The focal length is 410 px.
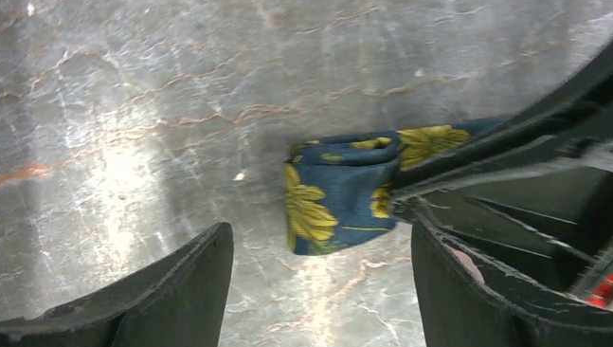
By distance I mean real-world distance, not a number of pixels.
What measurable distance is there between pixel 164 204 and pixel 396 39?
13.9cm

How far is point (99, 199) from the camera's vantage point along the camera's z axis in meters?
0.182

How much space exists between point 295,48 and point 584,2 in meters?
0.177

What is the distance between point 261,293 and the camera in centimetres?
20.5

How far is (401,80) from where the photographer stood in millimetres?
210

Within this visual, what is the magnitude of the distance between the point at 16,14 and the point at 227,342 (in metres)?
0.169

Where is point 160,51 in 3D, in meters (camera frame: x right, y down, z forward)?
(-0.063, -0.053, 0.182)

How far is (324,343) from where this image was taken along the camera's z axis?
21.6 cm

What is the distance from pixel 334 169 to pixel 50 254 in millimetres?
128

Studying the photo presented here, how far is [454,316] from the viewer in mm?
96

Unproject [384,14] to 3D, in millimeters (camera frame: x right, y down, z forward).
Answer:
(39, -79, 204)

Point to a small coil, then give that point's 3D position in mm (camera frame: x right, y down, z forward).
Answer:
(335, 198), at (12, 10, 167)

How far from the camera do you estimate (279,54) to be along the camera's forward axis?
19.4 centimetres

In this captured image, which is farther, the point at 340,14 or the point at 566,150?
the point at 340,14

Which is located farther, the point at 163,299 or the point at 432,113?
the point at 432,113

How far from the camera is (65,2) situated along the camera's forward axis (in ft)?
0.561

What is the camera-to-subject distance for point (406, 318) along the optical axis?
22.7 cm

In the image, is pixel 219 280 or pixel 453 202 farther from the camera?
pixel 453 202
